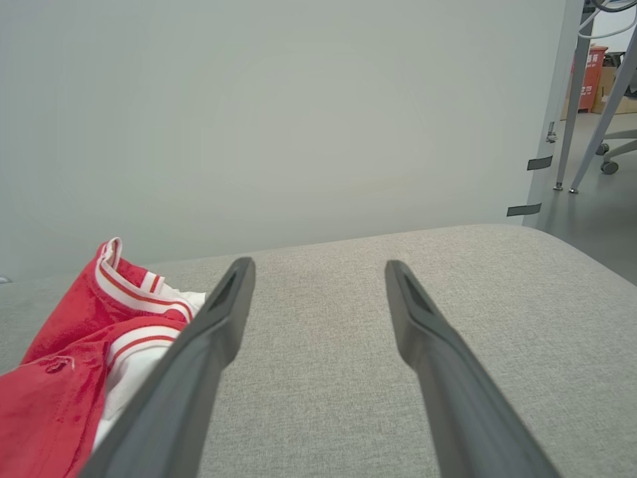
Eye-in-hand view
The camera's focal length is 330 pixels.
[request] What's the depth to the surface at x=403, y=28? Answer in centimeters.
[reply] 50 centimeters.
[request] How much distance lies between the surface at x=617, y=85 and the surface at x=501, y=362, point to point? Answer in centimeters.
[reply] 155 centimeters.
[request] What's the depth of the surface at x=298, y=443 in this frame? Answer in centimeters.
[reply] 21 centimeters.
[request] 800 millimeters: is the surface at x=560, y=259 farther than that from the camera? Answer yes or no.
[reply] No.
